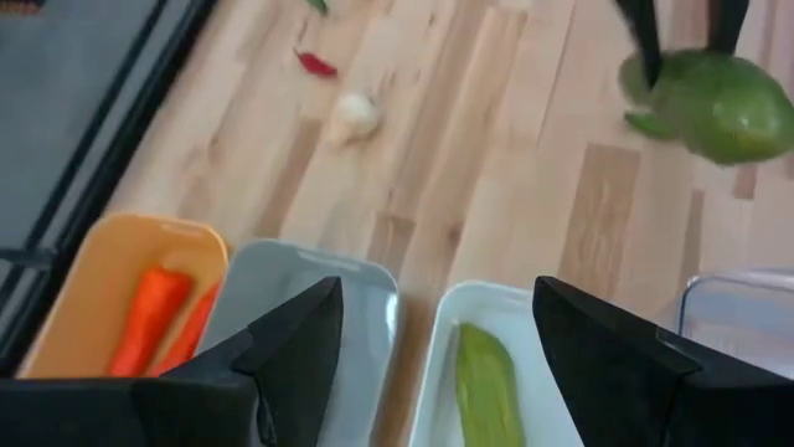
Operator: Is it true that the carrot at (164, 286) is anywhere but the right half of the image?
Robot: yes
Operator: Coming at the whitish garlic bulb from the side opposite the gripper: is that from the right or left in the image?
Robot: left
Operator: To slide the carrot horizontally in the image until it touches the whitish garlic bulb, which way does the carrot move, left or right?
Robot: right
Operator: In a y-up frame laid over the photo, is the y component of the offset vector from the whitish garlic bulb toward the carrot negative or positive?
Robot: negative
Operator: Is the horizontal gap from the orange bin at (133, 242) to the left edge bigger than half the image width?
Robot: no
